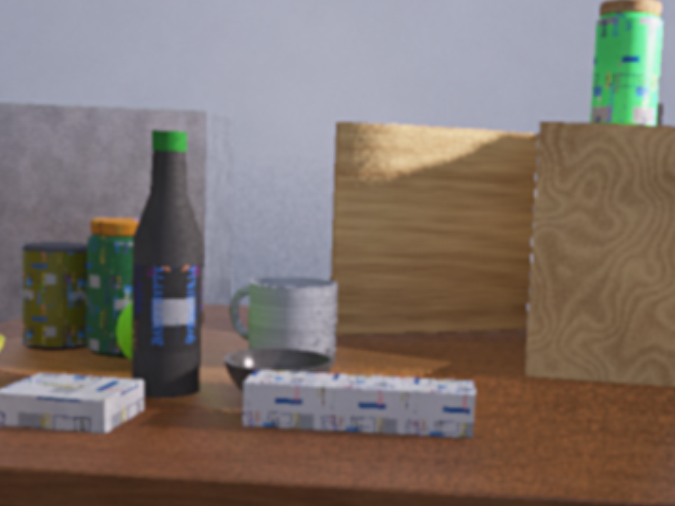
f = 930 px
Input: In this image, which is closer: the can at (54,296) or the spot at (6,307)? Answer in a sentence.
Output: For the can at (54,296) versus the spot at (6,307), closer to the camera is the can at (54,296).
Input: Which of the bottle at (167,277) and the mug at (289,313) is the camera farther from? Answer in a sentence.
Output: Ranking the bottle at (167,277) and the mug at (289,313) by depth, the farther comes out as the mug.
Input: By how much does the camera's distance to the spot at (412,306) exceed its distance to the spot at (383,484)? Answer in a sentence.
Output: The spot at (412,306) is farther from the camera than the spot at (383,484) by 55.4 cm.
